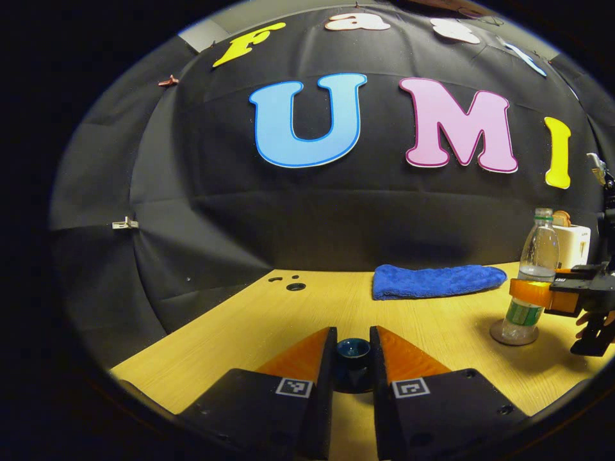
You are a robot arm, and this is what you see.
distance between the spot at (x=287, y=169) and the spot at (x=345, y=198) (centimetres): 18.0
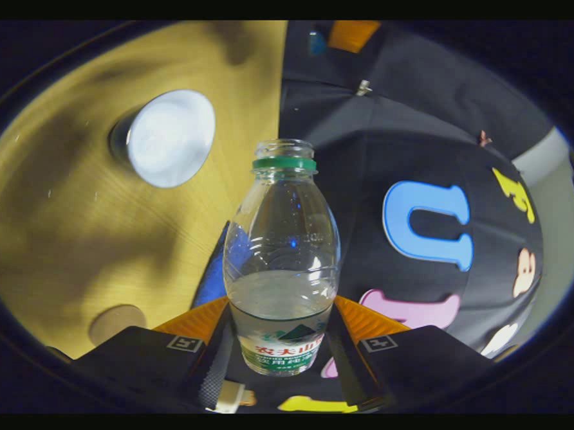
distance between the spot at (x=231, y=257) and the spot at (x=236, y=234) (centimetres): 1.3
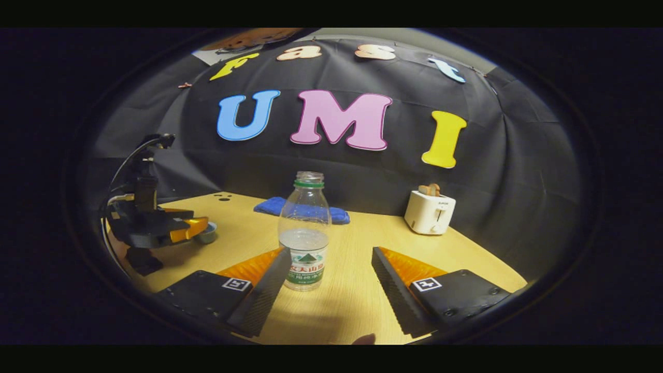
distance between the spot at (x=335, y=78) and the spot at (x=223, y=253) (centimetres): 85.6
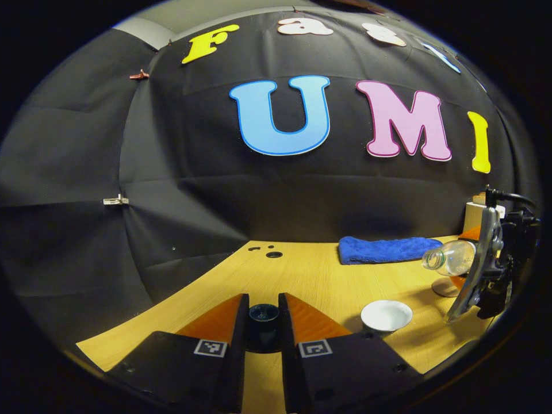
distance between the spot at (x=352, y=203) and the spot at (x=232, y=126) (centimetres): 48.9
